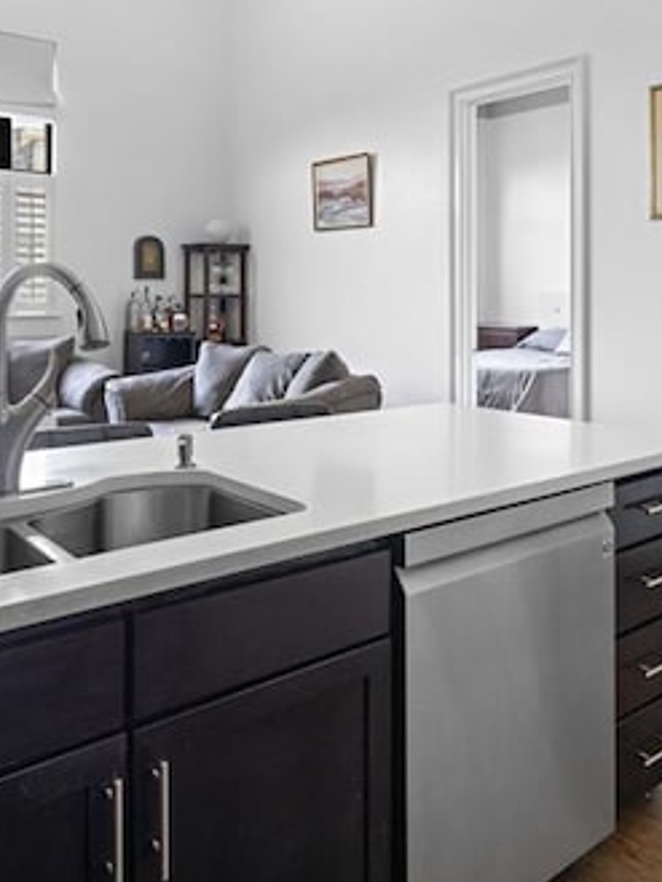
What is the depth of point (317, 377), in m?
4.609
